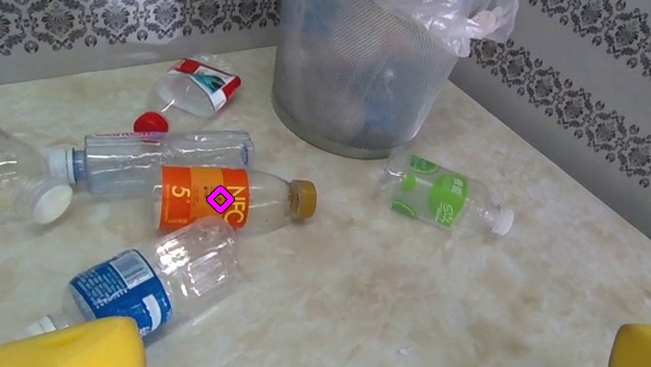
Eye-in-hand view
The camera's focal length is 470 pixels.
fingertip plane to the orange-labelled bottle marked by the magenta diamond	300 mm
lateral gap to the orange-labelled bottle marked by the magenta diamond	141 mm to the left
